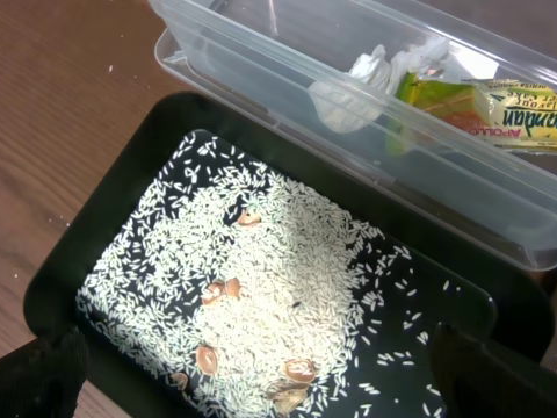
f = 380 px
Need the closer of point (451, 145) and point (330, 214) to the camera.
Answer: point (451, 145)
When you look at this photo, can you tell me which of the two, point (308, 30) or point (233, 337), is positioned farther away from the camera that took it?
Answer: point (308, 30)
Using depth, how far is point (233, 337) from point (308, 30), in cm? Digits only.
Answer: 24.1
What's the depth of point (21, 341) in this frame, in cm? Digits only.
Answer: 26.3
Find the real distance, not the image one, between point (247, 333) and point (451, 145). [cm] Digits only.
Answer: 16.7
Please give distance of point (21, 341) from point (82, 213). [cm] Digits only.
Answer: 11.5
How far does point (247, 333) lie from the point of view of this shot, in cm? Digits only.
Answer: 25.0
